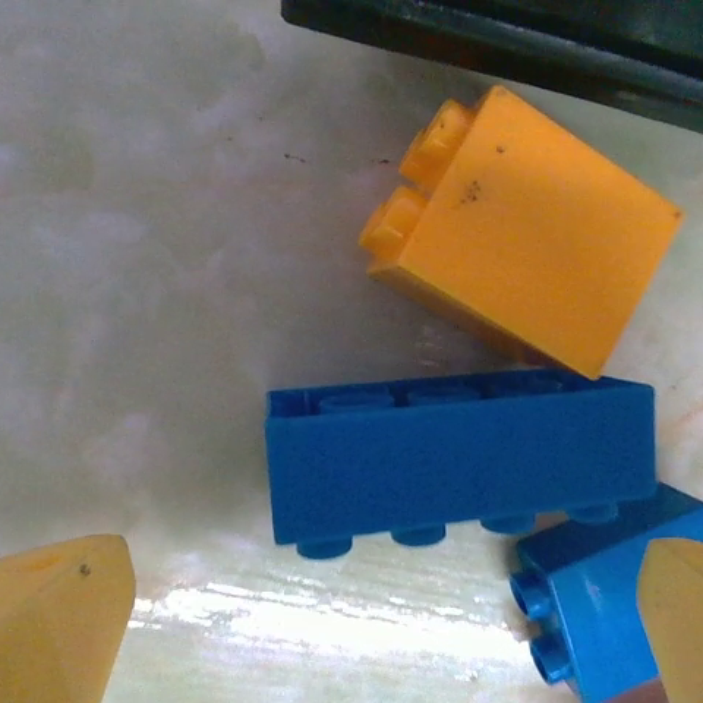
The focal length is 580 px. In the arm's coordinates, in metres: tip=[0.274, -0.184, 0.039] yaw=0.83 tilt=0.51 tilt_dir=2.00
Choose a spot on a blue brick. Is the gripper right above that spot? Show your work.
Blue brick: pixel (399, 457)
Going straight down, the gripper lands at: (384, 530)
Error right in the picture ≈ 0.001 m
Error up in the picture ≈ 0.014 m
Picture right, in the arm's axes = (cos(yaw), sin(yaw)) = (cos(0.83), sin(0.83)) = (0.675, 0.738)
Picture up, in the arm's axes = (-sin(yaw), cos(yaw)) = (-0.738, 0.675)
Move = error right · picture right + error up · picture up = 0.001 · (0.675, 0.738) + 0.014 · (-0.738, 0.675) = (-0.010, 0.010) m
New position = tip + move = (0.274, -0.184) + (-0.010, 0.010) = (0.264, -0.174) m
Distance to move = √((-0.010)² + 0.010²) = 0.014 m
Lined up (within 0.02 m)? 0.014 < 0.02, so yes
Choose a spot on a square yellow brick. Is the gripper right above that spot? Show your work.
Square yellow brick: pixel (522, 235)
Going straight down, the gripper lands at: (384, 530)
Error right in the picture ≈ 0.019 m
Error up in the picture ≈ 0.049 m
Picture right, in the arm's axes = (cos(yaw), sin(yaw)) = (cos(0.83), sin(0.83)) = (0.675, 0.738)
Picture up, in the arm's axes = (-sin(yaw), cos(yaw)) = (-0.738, 0.675)
Move = error right · picture right + error up · picture up = 0.019 · (0.675, 0.738) + 0.049 · (-0.738, 0.675) = (-0.023, 0.047) m
New position = tip + move = (0.274, -0.184) + (-0.023, 0.047) = (0.251, -0.137) m
Distance to move = √((-0.023)² + 0.047²) = 0.052 m
Lined up (within 0.02 m)? 0.052 ≥ 0.02, so no
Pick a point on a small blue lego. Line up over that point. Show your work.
Small blue lego: pixel (574, 586)
Going straight down, the gripper lands at: (384, 530)
Error right in the picture ≈ 0.040 m
Error up in the picture ≈ -0.017 m
Picture right, in the arm's axes = (cos(yaw), sin(yaw)) = (cos(0.83), sin(0.83)) = (0.675, 0.738)
Picture up, in the arm's axes = (-sin(yaw), cos(yaw)) = (-0.738, 0.675)
Move = error right · picture right + error up · picture up = 0.040 · (0.675, 0.738) + (-0.017) · (-0.738, 0.675) = (0.040, 0.018) m
New position = tip + move = (0.274, -0.184) + (0.040, 0.018) = (0.314, -0.166) m
Distance to move = √(0.040² + 0.018²) = 0.044 m
Lined up before moving (within 0.02 m)? 0.044 ≥ 0.02, so no
